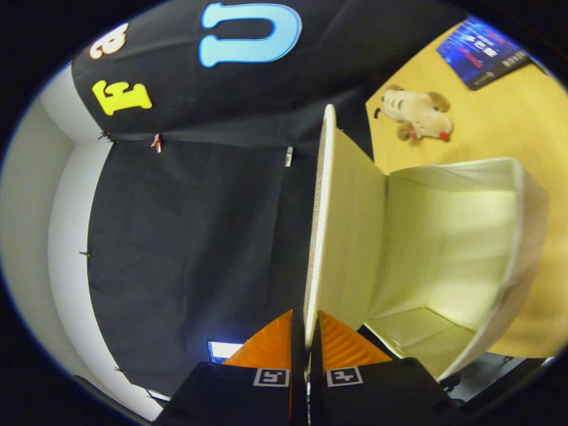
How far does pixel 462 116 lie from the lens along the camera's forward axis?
10.43 inches

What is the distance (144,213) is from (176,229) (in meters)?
0.205

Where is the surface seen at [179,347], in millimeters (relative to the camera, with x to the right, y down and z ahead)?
(-517, 697, 703)

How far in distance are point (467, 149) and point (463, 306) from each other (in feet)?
1.073

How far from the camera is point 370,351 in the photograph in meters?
0.077

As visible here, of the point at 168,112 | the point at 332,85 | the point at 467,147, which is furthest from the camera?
the point at 168,112

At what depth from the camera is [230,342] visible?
28.71 inches

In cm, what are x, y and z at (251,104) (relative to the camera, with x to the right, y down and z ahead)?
(-14.8, -52.5, 78.4)

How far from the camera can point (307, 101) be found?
75.9 cm

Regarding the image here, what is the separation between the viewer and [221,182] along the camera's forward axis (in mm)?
918

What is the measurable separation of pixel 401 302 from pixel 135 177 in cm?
119.4

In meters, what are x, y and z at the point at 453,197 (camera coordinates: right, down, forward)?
(0.298, -0.038, 0.289)

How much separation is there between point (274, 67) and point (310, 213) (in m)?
0.702

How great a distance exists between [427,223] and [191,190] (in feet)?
2.950

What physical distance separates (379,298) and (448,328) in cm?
14.5

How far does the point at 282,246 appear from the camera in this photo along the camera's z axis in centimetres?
87.3

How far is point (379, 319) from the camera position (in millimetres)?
270

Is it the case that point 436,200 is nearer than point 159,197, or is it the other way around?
point 436,200

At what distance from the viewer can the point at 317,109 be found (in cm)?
80.0

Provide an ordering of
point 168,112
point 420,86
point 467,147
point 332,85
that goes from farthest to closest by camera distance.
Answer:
1. point 168,112
2. point 332,85
3. point 420,86
4. point 467,147

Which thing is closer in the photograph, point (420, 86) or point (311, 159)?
point (420, 86)

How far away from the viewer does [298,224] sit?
0.903 metres
